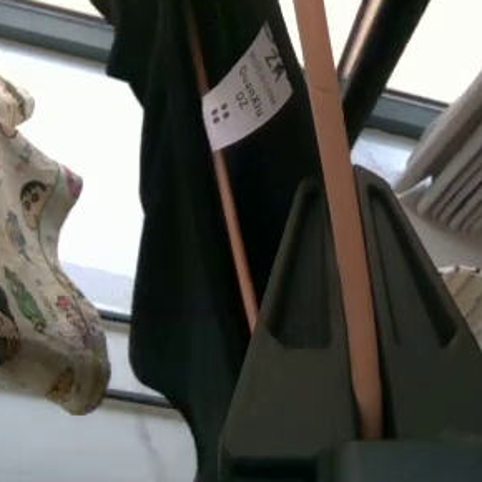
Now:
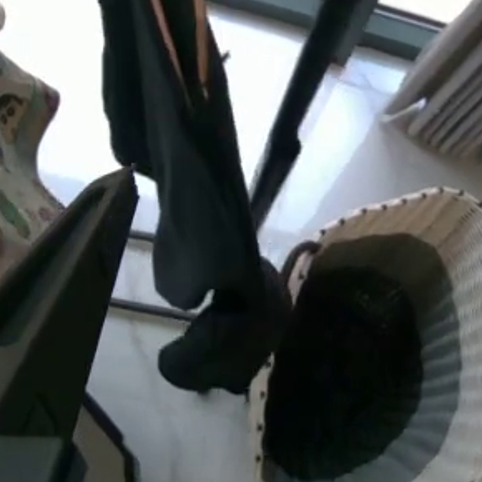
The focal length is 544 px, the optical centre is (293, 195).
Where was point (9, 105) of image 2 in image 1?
[33, 191]
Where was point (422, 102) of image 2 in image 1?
[429, 179]
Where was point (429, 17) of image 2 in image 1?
[430, 97]
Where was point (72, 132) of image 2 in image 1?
[83, 219]
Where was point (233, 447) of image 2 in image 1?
out of view
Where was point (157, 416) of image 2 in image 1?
out of view
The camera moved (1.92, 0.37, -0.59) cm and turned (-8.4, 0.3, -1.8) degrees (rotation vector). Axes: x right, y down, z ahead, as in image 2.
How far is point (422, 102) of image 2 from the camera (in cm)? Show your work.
In image 1: (429, 179)
Lens distortion: small
Without the rotation = (429, 179) rotated by (8.4, -0.3, 1.8) degrees = (430, 103)
Parallax in x = 430 - 422 = 8 px, too small to triangulate
Depth by eye ≈ 143.7 cm
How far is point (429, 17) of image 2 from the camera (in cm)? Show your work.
In image 1: (430, 97)
Lens distortion: small
Without the rotation = (430, 97) rotated by (8.4, -0.3, 1.8) degrees = (436, 17)
Parallax in x = 436 - 429 = 7 px, too small to triangulate
Depth by eye ≈ 153.9 cm
